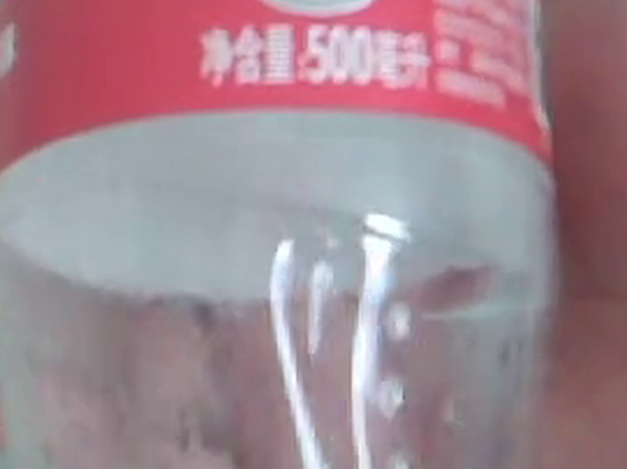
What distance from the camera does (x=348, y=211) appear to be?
108mm

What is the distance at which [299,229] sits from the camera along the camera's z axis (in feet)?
0.35

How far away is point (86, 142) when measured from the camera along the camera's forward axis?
0.364 feet

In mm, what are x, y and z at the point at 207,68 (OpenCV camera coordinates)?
(-10, -16, 109)

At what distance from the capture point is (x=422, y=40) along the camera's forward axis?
0.11 meters

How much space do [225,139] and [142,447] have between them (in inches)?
1.18

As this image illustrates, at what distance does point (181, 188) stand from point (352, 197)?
0.053 ft

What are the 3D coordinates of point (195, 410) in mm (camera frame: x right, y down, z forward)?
(-11, 16, 104)

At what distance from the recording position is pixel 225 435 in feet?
0.34

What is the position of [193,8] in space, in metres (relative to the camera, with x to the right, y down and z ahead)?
(-0.012, -0.022, 0.111)

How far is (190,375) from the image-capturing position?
10.4 centimetres

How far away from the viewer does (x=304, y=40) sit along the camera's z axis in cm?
11.0

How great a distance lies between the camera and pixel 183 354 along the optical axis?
0.10 m

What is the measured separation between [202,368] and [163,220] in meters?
0.01

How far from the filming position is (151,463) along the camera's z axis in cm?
10.3
